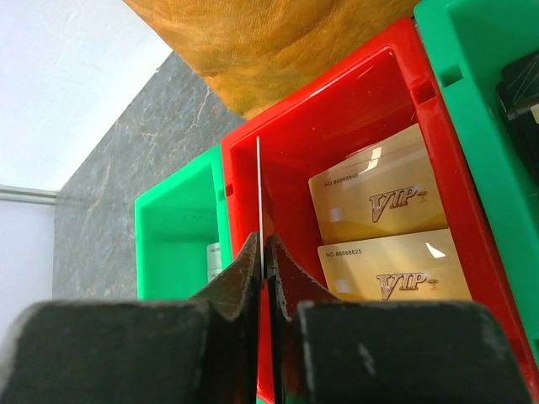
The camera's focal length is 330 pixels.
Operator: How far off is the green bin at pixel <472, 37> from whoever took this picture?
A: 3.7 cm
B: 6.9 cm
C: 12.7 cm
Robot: C
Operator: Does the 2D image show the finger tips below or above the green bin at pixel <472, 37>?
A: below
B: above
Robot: A
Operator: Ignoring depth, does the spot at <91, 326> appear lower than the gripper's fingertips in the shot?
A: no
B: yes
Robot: B
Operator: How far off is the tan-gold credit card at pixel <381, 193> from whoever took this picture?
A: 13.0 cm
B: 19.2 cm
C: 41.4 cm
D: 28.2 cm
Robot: B
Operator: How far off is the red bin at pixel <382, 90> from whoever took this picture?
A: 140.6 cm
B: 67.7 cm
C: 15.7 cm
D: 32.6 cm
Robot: C
